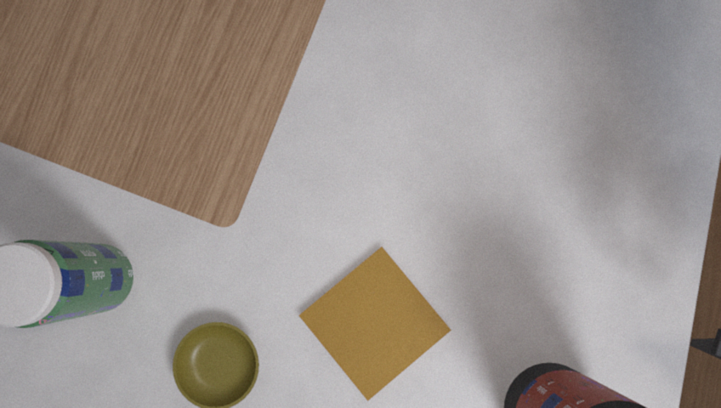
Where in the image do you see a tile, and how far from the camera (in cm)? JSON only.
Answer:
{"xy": [374, 323], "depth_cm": 57.4}

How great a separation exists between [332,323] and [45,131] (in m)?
0.34

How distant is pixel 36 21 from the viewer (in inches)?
23.85

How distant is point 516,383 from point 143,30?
49.4cm

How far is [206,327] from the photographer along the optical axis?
1.855 feet

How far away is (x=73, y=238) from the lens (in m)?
0.59

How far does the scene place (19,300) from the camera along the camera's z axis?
432 mm

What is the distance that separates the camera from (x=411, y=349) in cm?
57.2

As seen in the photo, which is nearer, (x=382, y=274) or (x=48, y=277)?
(x=48, y=277)

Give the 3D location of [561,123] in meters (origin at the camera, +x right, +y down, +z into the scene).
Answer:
(0.197, -0.079, 0.600)

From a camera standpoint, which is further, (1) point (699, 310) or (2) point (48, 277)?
(1) point (699, 310)

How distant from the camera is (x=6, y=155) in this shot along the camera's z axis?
0.60 metres

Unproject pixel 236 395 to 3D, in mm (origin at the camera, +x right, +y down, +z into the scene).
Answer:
(-114, 177, 564)

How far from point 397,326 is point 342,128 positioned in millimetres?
197

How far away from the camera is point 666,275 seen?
587 mm

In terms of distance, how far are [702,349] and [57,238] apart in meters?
0.56

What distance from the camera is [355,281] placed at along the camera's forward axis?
57.7cm

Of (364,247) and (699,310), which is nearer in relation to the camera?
(364,247)

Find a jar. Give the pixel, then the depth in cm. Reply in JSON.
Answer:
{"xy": [59, 281], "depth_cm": 44.3}

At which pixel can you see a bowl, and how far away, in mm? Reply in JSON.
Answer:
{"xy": [215, 365], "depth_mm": 575}
